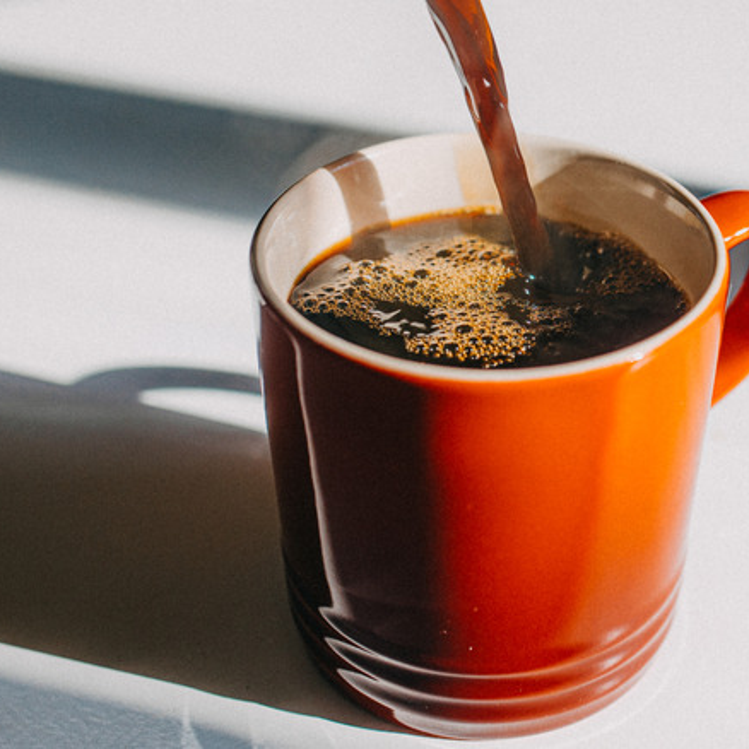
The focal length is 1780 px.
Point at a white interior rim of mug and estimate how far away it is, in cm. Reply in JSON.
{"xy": [477, 373], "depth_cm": 30.4}
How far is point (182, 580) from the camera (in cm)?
38.8
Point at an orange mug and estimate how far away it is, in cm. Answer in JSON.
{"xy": [503, 464], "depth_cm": 31.3}
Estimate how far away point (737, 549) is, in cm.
40.2
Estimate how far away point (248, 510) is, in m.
0.408
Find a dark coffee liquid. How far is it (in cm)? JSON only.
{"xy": [486, 294], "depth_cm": 37.2}
